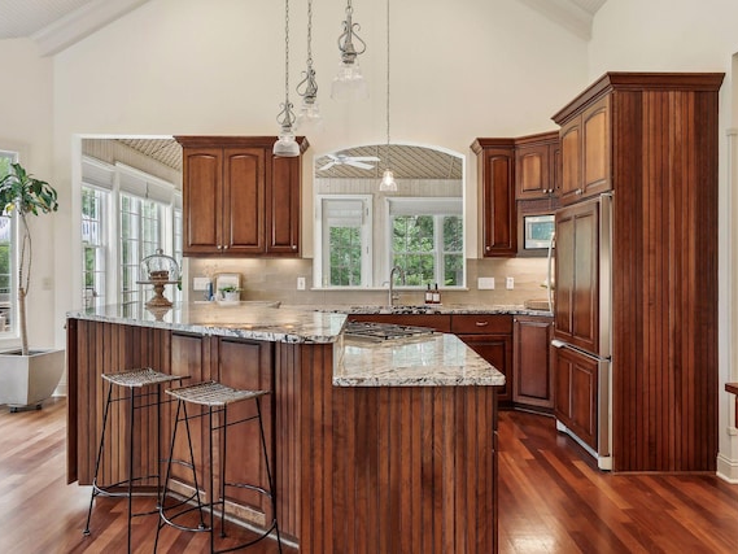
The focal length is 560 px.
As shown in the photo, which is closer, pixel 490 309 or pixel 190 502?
pixel 190 502

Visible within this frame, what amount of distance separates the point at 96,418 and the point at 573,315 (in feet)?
10.2

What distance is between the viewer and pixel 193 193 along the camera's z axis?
17.0 feet

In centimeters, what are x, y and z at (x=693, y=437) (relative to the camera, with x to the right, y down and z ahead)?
(198, 98, 338)

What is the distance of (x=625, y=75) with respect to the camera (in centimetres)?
336

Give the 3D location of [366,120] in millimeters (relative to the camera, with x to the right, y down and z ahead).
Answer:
(-25, -1578, 5615)

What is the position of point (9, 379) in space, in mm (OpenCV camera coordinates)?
(-3083, 880, 4856)

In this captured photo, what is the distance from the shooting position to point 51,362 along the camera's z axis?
5.03 m

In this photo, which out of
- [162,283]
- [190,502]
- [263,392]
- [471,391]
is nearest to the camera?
[471,391]

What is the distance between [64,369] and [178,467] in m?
2.96

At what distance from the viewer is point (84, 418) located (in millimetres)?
3201

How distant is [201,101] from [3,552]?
425 centimetres

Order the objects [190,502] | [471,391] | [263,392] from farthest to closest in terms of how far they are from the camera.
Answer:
[190,502], [263,392], [471,391]

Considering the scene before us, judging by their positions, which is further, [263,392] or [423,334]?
[423,334]

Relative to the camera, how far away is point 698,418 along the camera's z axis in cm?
337

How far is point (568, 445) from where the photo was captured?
3976 mm

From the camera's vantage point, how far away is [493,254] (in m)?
5.32

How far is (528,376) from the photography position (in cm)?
482

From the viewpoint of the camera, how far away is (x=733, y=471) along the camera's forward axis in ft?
10.6

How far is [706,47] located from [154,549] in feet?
13.9

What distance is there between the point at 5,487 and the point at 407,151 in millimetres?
6947

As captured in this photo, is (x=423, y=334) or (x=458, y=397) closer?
(x=458, y=397)

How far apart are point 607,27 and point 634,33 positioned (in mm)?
660
